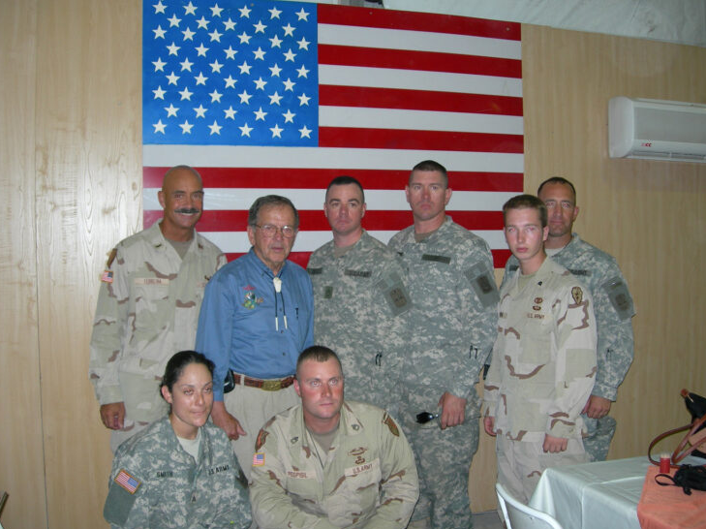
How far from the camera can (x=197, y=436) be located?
76.7 inches

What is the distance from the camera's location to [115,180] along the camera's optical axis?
117 inches

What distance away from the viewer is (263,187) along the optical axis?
3.15 meters

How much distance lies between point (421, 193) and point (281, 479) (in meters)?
1.62

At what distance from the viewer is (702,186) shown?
156 inches

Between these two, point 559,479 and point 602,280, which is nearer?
point 559,479

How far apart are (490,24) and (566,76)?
2.41 ft

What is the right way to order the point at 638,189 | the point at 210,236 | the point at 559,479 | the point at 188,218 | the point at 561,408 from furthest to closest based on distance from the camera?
1. the point at 638,189
2. the point at 210,236
3. the point at 188,218
4. the point at 561,408
5. the point at 559,479

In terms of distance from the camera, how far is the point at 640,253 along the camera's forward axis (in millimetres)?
3801

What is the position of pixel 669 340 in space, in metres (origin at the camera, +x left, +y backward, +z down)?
(-2.61, -3.84, 0.63)

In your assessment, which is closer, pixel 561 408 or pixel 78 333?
pixel 561 408

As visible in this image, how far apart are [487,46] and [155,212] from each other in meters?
2.66

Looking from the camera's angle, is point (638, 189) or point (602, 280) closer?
point (602, 280)

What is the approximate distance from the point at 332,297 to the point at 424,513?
1337 mm

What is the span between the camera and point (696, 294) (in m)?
3.92

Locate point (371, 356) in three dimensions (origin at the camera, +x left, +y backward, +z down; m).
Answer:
(-0.10, -2.51, 0.49)

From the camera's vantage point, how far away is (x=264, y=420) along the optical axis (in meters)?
2.29

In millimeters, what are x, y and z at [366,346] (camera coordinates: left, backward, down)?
(-73, -2520, 439)

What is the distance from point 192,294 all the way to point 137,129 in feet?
3.99

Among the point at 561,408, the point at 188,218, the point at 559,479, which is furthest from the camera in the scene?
the point at 188,218

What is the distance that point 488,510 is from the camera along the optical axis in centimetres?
341

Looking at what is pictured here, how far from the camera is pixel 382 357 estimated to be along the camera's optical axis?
2.51 m

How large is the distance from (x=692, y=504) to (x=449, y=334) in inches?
51.4
